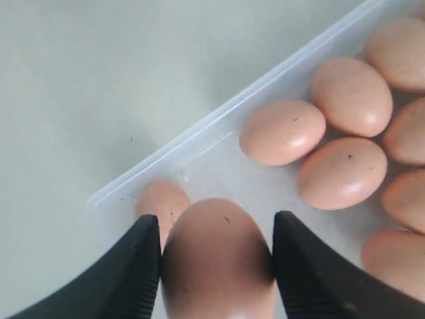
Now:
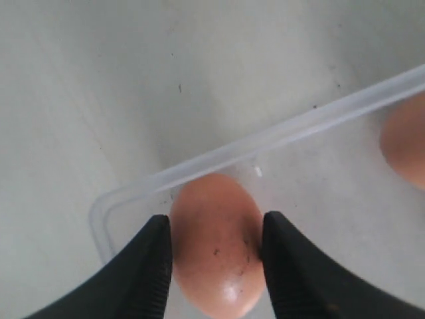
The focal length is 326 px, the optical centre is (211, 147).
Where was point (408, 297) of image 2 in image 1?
hidden
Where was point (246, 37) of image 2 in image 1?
[164, 102]
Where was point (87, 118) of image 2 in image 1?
[74, 168]
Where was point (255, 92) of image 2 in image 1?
[175, 131]
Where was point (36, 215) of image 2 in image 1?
[46, 242]
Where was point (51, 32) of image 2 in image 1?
[45, 119]
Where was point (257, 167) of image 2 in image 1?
[185, 176]
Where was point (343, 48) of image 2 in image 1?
[218, 98]
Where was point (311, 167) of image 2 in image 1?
[215, 169]
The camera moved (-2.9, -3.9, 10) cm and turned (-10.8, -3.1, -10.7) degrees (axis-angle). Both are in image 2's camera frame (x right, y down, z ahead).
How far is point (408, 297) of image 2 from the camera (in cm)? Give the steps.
In image 1: hidden, so can't triangulate
Depth by eye: about 15.1 cm
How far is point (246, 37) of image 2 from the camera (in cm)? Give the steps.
In image 1: (164, 102)
Lens distortion: small
With the camera's turn undone = (164, 102) rotated by (10.8, 3.1, 10.7) degrees = (195, 31)
Parallax in x = 195 - 246 = -51 px
Pixels from centre = 195 - 211 = -16 px
Depth = (focal length * move right - pixels from centre * move ahead) / parallax = (326 * (-2.9) - (-16) * 10) / (-51) = (-945.4 - (-160)) / (-51) = -785.4 / (-51) = 15.4 cm
